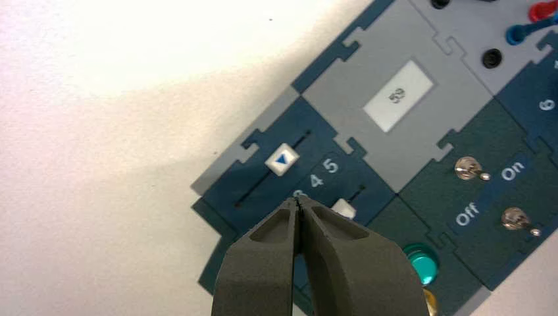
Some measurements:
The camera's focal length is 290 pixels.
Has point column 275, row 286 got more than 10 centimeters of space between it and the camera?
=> no
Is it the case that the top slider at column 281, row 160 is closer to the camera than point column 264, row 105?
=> yes
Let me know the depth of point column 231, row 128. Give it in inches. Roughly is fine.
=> roughly 11 inches
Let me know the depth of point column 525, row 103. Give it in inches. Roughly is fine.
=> roughly 8 inches
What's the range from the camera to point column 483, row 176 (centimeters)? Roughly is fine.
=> roughly 21 centimeters
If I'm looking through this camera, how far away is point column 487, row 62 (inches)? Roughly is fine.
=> roughly 8 inches
